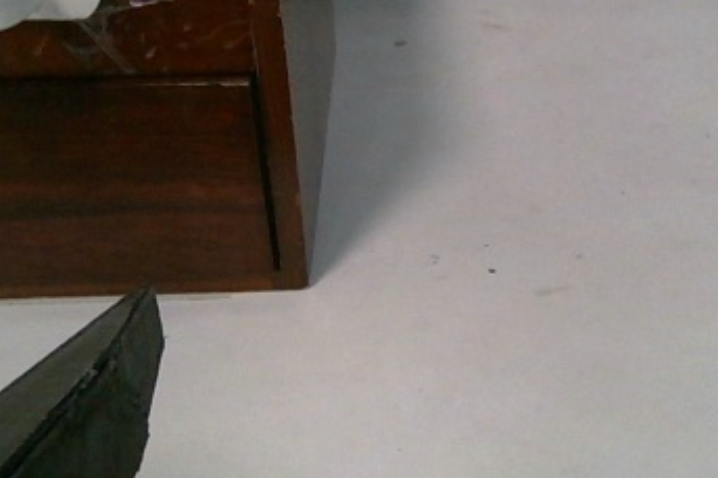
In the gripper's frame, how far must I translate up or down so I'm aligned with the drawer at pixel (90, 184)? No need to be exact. 13 centimeters down.
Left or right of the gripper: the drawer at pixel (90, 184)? Left.
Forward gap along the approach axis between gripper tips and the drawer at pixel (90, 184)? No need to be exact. About 22 centimeters.
